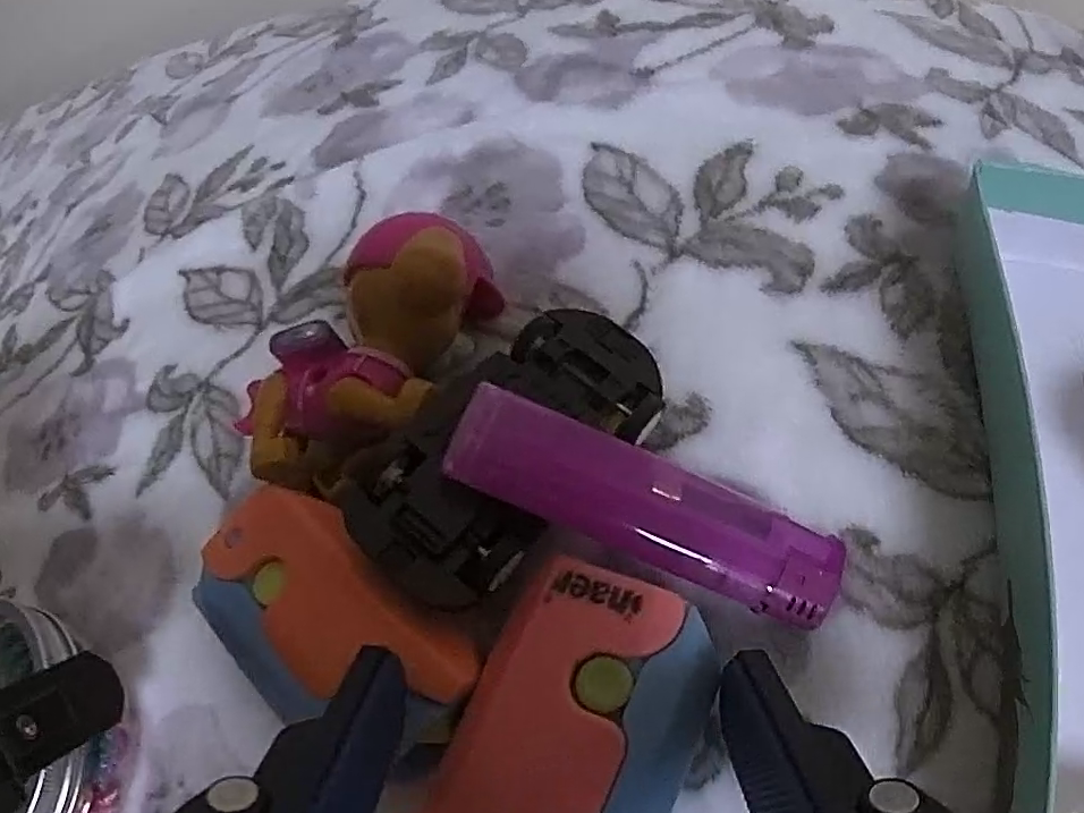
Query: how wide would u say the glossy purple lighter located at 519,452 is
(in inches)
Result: It's about 0.7 inches across.
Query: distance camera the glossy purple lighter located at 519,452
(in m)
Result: Approximately 0.126 metres.
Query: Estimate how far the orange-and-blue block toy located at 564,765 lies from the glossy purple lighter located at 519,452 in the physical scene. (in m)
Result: Just about 0.056 metres.
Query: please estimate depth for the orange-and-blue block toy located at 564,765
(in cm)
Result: The orange-and-blue block toy located at 564,765 sits about 11.3 centimetres away.
